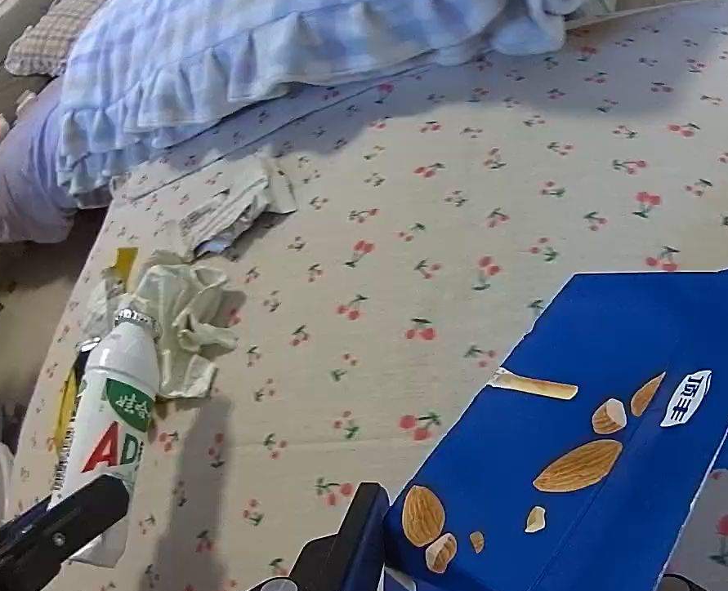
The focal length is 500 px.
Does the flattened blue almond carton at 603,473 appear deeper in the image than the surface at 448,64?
no
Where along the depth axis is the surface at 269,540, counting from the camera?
roughly 20.2 centimetres
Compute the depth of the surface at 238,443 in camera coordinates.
roughly 24.0 centimetres
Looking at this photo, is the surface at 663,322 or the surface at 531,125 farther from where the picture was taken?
the surface at 531,125
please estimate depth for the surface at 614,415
roughly 8.0 centimetres
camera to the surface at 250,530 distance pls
roughly 20.9 centimetres
